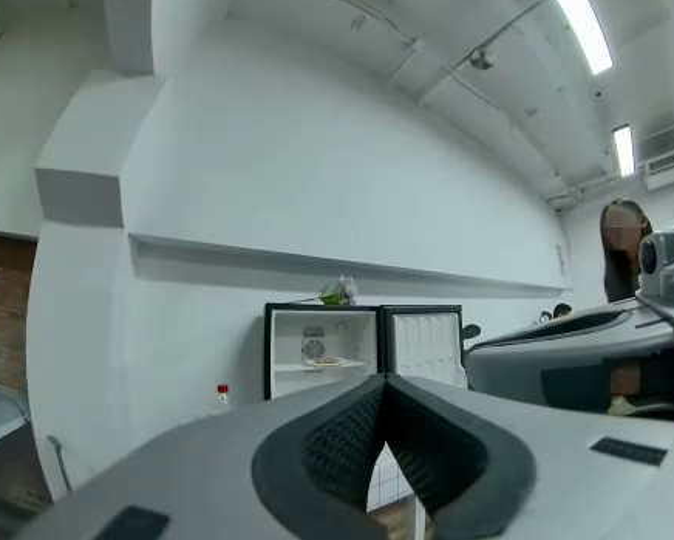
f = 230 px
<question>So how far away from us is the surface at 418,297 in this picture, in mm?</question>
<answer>The surface at 418,297 sits about 1472 millimetres away.</answer>
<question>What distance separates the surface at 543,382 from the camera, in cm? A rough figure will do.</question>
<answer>Approximately 7 centimetres.</answer>
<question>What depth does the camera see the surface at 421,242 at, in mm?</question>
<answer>Around 1389 millimetres.</answer>
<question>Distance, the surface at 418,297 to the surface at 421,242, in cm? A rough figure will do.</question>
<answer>Approximately 37 centimetres.</answer>
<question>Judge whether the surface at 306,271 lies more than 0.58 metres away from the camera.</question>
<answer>Yes.</answer>
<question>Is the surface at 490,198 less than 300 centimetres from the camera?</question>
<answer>Yes.</answer>
